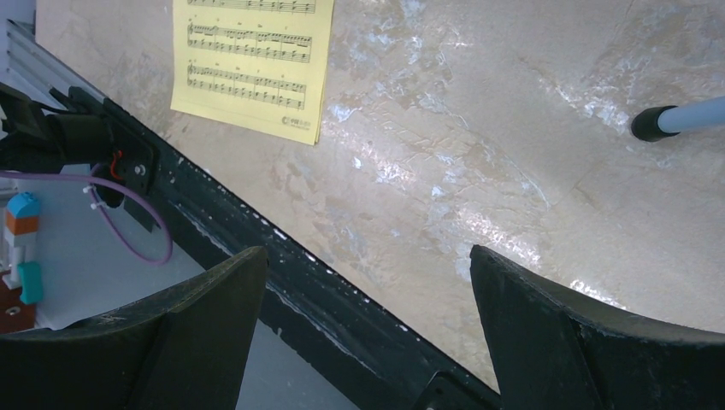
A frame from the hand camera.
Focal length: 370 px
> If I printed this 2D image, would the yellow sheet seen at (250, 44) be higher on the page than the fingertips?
yes
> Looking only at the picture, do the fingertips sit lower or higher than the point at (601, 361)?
higher
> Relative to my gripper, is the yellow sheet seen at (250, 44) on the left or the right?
left
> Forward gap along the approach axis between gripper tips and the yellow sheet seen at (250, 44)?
approximately 0.288 meters
